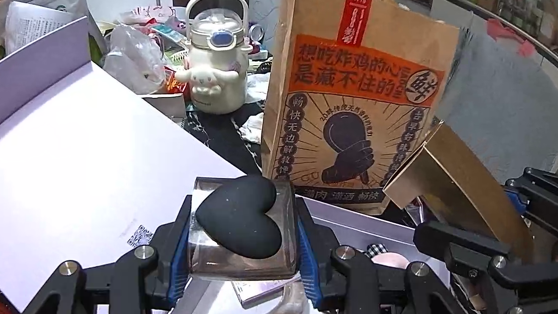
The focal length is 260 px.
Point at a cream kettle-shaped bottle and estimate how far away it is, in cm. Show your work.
Position in the image: (215, 61)
Opposite edges: (187, 49), (248, 57)
Size in pixels = √((248 - 187)² + (57 - 49)²) = 62 px
Physical size ≈ 8.7 cm
Depth = focal length × physical size / size in pixels = 260 × 8.7 / 62 = 36.5 cm
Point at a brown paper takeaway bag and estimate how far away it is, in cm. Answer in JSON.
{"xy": [353, 103], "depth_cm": 18.3}
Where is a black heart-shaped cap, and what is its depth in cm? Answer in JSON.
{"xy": [241, 218], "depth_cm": 9.2}
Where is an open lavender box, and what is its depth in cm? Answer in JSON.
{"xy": [52, 171], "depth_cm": 15.8}
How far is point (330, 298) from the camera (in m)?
0.063
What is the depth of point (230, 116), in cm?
40.3
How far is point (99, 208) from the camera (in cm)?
16.1
